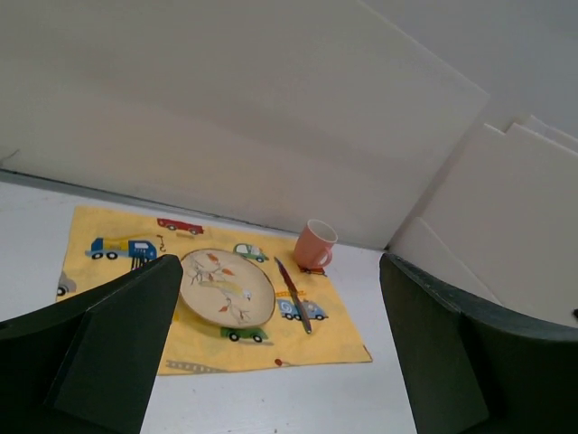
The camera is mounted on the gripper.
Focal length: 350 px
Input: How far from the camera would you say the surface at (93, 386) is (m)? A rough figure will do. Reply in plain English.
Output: Measured from the camera, the surface at (93, 386) is 0.08 m away.
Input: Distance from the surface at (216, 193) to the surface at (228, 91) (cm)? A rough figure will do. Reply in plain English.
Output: From the surface at (228, 91) to the surface at (216, 193) it is 25 cm.
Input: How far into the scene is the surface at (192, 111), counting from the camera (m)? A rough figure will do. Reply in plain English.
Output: Relative to the camera, the surface at (192, 111) sits at a depth of 0.72 m.
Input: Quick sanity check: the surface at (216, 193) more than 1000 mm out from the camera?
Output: no
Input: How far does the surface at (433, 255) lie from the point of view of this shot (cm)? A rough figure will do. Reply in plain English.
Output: The depth of the surface at (433, 255) is 106 cm.
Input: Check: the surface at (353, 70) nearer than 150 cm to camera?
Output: yes
